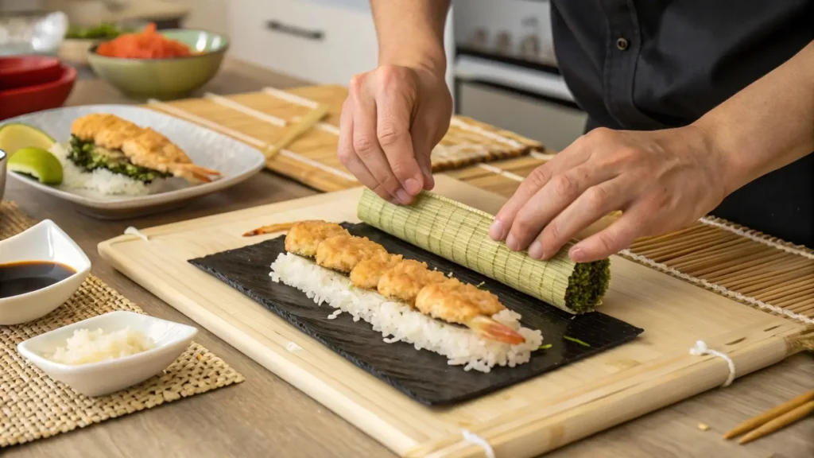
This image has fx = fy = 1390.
Between the white serving plate at pixel (111, 367) and the bamboo placemat at pixel (323, 137), the lens is nearest to the white serving plate.
Between the surface at (157, 46) and the sushi roll at pixel (408, 302), the lens is nearest to the sushi roll at pixel (408, 302).
Between the sushi on plate at pixel (122, 157) and the green ceramic bowl at pixel (164, 69), the lens is nearest to the sushi on plate.
Between the surface at (730, 321) and the wooden chopstick at pixel (297, 130), the lens is nearest to the surface at (730, 321).
In the real scene, the wooden chopstick at pixel (297, 130) and the surface at (186, 263) are separated by 34.4 cm, point to point.
The camera sees the surface at (186, 263) at a depth of 111.1 cm.
In camera coordinates, the surface at (541, 277) has a depth of 104.1 cm.
